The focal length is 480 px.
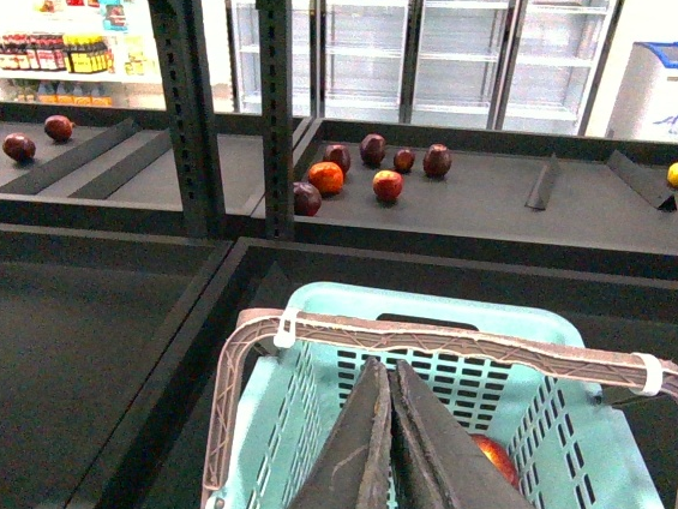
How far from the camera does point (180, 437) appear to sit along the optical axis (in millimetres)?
556

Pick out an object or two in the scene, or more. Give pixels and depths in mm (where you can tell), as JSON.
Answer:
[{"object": "apple", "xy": [497, 455]}, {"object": "handle", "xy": [462, 336], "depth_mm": 264}, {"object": "basket", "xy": [319, 373], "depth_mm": 538}]

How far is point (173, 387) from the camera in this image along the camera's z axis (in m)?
0.564

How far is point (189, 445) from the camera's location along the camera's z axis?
0.544 metres

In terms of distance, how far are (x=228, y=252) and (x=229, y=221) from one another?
11.8cm

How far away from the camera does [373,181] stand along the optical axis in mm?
1228

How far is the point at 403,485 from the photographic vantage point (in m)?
0.082

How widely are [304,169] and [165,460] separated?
939 mm

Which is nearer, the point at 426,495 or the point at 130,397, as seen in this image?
the point at 426,495

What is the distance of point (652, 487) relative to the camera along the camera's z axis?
1.013ft

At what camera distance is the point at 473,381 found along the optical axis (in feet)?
1.723

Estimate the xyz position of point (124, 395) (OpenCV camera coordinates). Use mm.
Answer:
(-243, 160, 535)

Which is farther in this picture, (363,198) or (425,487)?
(363,198)

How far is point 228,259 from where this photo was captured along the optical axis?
788 mm

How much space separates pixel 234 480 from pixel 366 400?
0.268 meters

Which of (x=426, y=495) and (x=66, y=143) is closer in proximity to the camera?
(x=426, y=495)

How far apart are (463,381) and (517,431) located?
0.259 feet

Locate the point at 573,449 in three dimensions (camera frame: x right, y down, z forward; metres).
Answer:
(0.194, 0.162, 0.388)
